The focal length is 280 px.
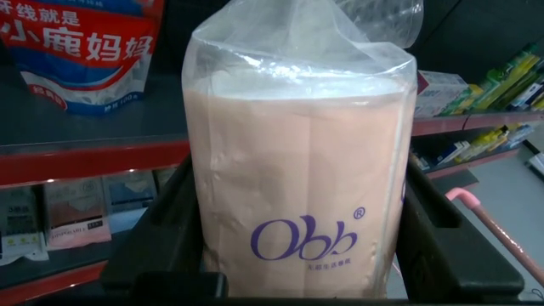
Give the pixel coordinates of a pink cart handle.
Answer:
[492, 229]

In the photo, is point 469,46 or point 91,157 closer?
point 91,157

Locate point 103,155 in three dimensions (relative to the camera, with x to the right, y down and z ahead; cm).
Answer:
(-20.2, 0.4, 33.4)

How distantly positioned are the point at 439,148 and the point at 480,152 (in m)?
0.34

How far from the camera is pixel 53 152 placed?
30.7 centimetres

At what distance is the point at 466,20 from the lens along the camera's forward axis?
97.6cm

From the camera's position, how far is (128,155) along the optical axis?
1.142 ft

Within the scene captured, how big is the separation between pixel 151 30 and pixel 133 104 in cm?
11.5

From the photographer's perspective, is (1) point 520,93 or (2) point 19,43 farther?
(1) point 520,93

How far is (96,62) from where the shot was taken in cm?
30.1

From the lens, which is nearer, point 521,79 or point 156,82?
point 156,82

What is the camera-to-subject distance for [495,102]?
97.2 centimetres

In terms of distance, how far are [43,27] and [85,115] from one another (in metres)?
0.11

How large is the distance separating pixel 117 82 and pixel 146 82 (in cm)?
8.1

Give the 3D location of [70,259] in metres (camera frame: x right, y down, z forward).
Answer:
(-0.426, 0.227, 0.586)

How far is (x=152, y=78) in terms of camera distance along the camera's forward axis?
16.59 inches

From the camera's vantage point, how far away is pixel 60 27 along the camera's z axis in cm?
27.0

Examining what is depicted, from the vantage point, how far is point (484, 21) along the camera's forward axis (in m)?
1.01
